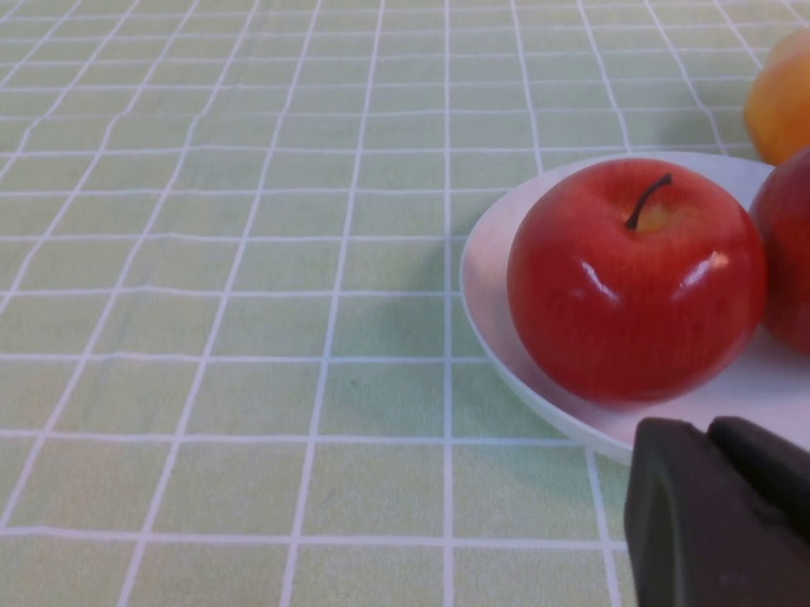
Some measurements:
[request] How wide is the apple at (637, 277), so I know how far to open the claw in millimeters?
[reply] The true width of the apple at (637, 277) is 80 mm.
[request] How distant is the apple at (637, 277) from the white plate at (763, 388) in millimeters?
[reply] The straight-line distance between the white plate at (763, 388) and the apple at (637, 277) is 89 mm.
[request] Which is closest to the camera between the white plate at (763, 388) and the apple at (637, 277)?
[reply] In the depth comparison of the white plate at (763, 388) and the apple at (637, 277), the closer one is the apple.
